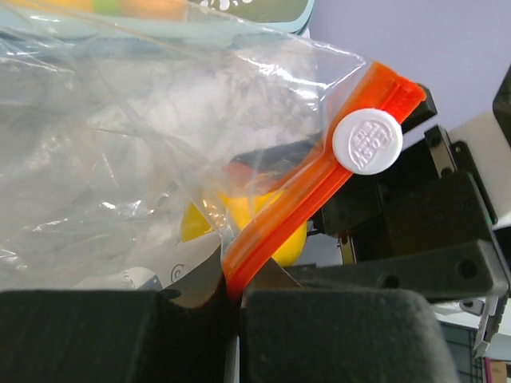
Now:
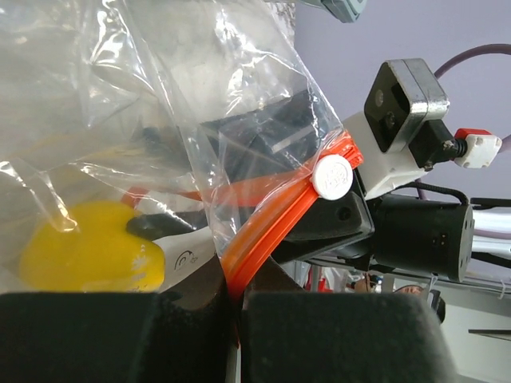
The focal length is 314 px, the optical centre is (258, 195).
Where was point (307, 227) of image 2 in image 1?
moved
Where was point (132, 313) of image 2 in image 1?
on the gripper
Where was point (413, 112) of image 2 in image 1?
moved
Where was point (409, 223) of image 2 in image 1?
moved
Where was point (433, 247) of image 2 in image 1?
moved
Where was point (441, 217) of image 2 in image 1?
moved
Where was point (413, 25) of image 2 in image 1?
out of view
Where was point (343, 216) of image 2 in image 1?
moved
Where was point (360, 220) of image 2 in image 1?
moved
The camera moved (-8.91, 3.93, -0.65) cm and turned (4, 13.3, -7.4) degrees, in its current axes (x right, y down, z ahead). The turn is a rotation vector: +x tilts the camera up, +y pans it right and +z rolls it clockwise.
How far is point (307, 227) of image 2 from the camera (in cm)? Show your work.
Match in image 1: it moved, so can't triangulate
Depth by eye: about 17.0 cm
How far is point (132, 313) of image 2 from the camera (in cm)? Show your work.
Match in image 1: it moves with the camera, so can't triangulate
Depth by eye: about 3.1 cm
